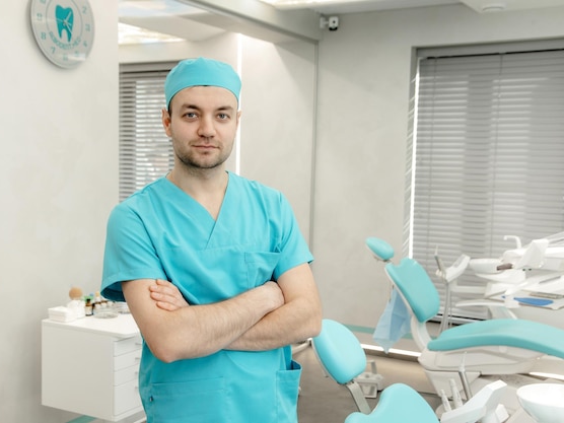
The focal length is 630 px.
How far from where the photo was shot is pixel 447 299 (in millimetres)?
4027

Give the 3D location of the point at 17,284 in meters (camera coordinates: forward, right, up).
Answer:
(2.91, -1.23, -0.34)

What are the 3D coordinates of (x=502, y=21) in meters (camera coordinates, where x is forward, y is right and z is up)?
(4.61, 1.60, 1.38)

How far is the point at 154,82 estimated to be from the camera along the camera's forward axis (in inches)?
227

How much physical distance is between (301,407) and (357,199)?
1.92 meters

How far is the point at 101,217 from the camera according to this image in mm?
3369

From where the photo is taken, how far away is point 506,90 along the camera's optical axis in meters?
4.84

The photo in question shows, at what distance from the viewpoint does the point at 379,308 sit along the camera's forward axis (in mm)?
5145

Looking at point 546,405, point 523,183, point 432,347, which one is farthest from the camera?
point 523,183

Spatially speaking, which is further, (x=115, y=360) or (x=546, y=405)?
(x=115, y=360)

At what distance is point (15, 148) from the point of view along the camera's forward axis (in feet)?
9.37

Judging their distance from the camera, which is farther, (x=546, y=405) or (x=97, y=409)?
(x=97, y=409)

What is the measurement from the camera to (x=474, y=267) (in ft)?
13.2

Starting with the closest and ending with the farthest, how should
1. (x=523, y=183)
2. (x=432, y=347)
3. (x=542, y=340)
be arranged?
(x=542, y=340) → (x=432, y=347) → (x=523, y=183)

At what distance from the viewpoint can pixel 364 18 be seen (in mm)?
5135

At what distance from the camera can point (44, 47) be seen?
2.95m

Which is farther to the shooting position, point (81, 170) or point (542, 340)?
point (81, 170)

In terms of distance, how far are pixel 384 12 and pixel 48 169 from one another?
3.13 metres

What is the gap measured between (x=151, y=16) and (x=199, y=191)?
10.8 ft

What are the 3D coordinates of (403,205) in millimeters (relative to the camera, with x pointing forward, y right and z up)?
(5034, 965, 49)

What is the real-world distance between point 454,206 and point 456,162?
348mm

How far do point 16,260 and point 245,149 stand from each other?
269 centimetres

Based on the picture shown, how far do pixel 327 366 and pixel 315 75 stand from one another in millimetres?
3902
